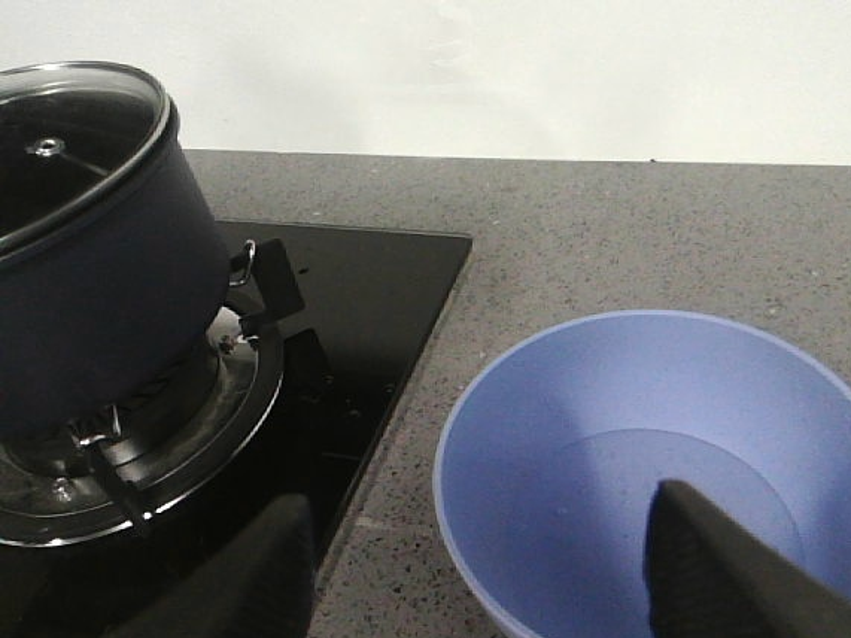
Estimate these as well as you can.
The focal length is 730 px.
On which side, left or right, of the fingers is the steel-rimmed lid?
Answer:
left
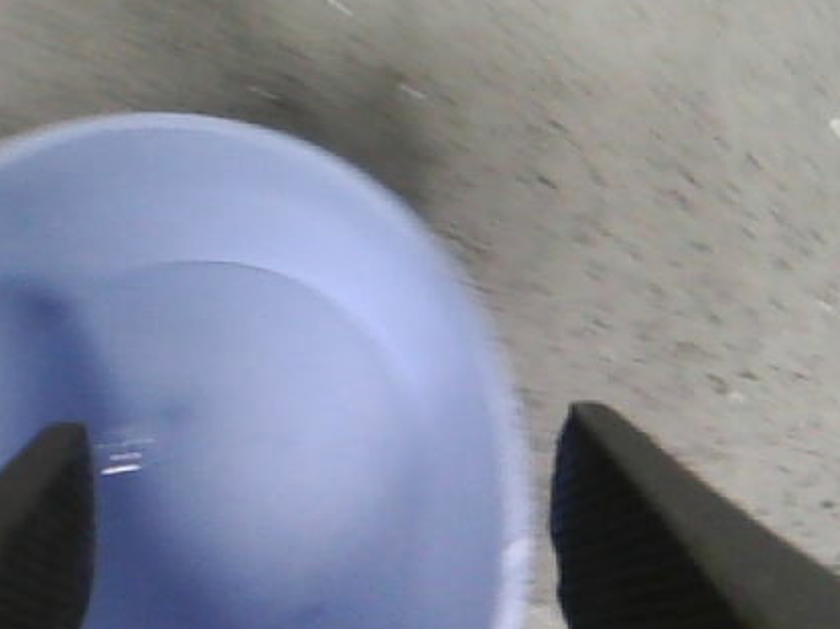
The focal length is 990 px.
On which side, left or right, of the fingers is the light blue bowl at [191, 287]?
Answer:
left
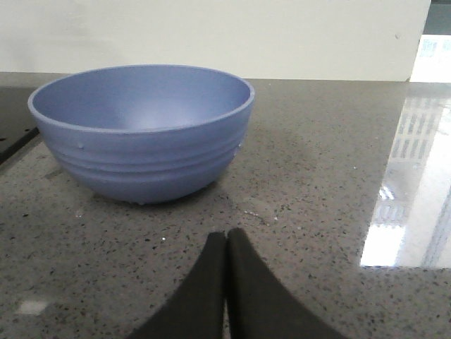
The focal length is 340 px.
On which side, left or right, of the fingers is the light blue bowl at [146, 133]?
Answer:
left
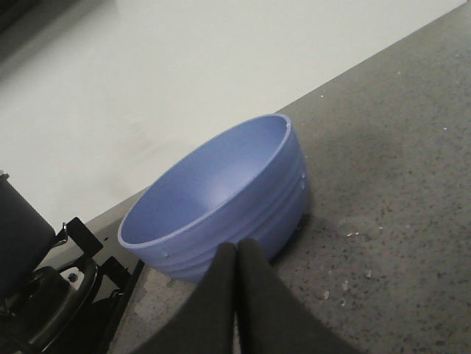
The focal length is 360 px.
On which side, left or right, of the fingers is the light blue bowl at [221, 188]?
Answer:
left
